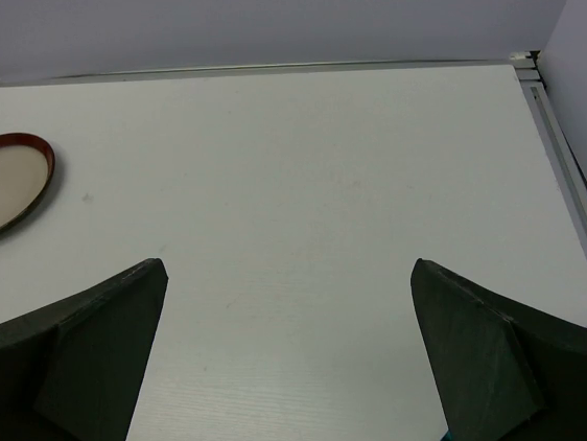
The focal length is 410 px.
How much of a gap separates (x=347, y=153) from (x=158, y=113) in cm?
31.1

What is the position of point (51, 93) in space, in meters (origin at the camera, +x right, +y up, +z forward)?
(-0.427, 0.224, 0.707)

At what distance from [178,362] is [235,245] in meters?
0.145

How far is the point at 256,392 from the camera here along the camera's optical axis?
39.9 centimetres

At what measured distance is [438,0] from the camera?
1.939 ft

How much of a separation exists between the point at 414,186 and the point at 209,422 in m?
0.350

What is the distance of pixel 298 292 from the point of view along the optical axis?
451 mm

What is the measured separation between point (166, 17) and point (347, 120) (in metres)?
0.338

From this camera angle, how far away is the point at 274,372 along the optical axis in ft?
1.338

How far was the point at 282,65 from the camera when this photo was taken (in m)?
0.695

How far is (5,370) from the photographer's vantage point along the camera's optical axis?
67mm

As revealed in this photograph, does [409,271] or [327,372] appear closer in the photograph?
[327,372]

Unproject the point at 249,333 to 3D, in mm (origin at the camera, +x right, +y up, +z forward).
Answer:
(-46, -118, 432)

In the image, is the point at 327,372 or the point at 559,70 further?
the point at 559,70

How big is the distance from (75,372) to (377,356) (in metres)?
0.357

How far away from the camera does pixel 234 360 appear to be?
418 mm

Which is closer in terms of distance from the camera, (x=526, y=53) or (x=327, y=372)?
(x=327, y=372)

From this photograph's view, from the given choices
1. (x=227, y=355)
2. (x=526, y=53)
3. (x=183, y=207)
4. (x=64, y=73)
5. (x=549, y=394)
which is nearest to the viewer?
(x=549, y=394)

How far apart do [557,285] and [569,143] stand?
0.845 ft

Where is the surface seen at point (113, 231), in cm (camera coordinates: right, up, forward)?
(-23.2, -1.4, 52.3)

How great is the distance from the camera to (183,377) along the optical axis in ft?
1.356

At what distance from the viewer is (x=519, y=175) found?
0.509m

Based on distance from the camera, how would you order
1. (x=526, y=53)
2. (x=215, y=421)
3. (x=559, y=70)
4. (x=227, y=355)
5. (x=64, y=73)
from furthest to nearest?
(x=64, y=73) > (x=526, y=53) > (x=559, y=70) > (x=227, y=355) > (x=215, y=421)
